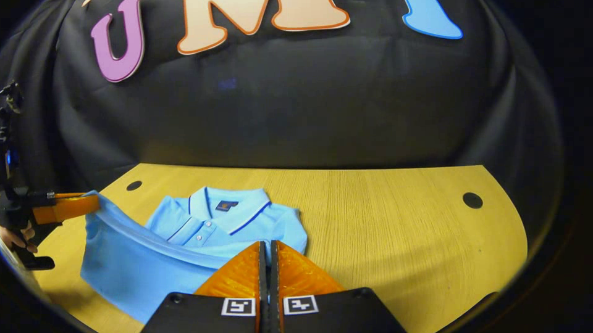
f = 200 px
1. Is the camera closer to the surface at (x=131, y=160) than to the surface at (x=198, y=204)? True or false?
false
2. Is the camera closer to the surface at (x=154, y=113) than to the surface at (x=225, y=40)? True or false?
false
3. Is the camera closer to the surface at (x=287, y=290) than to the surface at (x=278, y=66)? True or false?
true
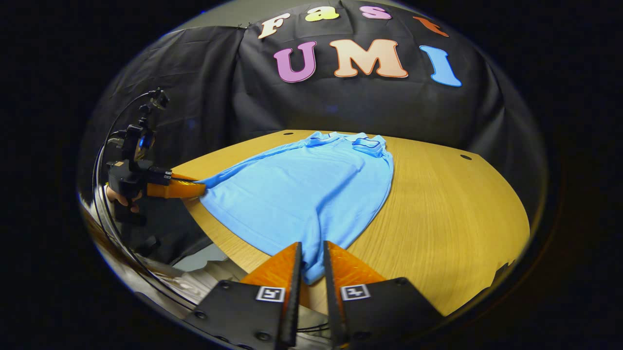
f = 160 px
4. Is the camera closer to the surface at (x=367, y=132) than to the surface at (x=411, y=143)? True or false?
false
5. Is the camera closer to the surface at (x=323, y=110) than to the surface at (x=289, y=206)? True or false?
false
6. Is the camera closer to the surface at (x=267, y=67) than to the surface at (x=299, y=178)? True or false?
false
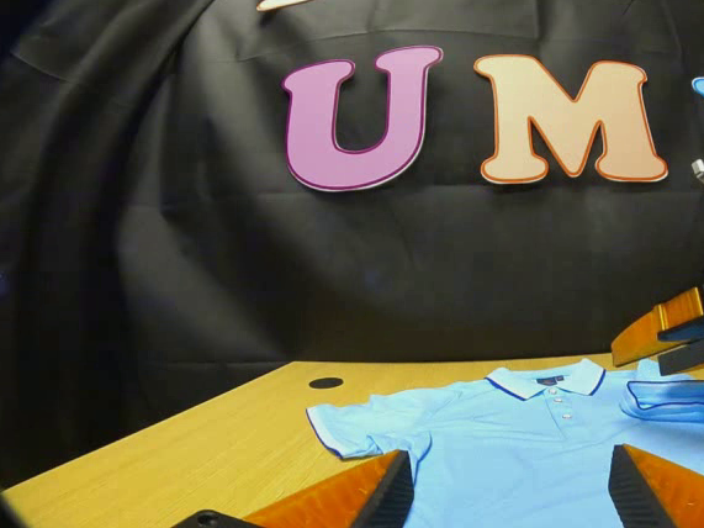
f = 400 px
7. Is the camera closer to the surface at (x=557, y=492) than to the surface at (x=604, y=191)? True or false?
true
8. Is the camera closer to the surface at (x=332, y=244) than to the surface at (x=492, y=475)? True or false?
false
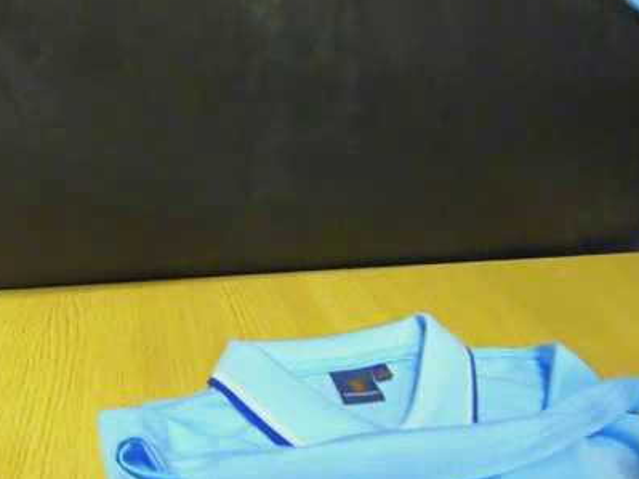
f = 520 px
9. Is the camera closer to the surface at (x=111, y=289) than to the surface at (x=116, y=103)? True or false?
false
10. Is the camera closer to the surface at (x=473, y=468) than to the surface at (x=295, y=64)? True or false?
true
